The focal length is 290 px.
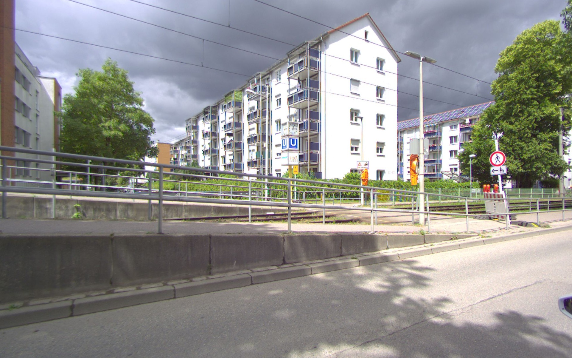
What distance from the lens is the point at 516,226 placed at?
8695 mm

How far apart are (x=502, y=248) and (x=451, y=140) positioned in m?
60.9

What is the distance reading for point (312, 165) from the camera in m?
28.4

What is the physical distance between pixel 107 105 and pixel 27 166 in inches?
533

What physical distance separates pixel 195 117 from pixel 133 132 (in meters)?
30.2

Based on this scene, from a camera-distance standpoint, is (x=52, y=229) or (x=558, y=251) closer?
(x=52, y=229)

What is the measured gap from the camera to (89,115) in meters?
28.9

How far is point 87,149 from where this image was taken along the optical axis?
27586 mm

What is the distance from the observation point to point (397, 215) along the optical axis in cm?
1187

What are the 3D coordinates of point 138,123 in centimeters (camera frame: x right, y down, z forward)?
(-1602, -593, 3133)

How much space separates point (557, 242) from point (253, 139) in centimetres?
3012

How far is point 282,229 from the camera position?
5332 millimetres

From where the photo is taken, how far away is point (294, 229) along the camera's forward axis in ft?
17.7

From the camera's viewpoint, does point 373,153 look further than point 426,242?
Yes

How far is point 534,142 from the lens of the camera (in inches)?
1238

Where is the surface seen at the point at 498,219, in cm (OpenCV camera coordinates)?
(762, 132, 1062)

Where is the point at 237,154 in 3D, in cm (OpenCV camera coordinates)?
(-727, -364, 4252)

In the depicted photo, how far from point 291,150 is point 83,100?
22.3 meters

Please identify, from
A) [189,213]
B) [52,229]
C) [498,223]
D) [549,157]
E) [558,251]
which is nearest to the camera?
[52,229]

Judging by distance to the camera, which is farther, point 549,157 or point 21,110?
point 549,157

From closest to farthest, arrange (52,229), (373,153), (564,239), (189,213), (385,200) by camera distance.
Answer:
(52,229) < (564,239) < (189,213) < (385,200) < (373,153)

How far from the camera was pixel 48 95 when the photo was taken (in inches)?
1482

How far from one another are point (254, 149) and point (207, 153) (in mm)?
16226
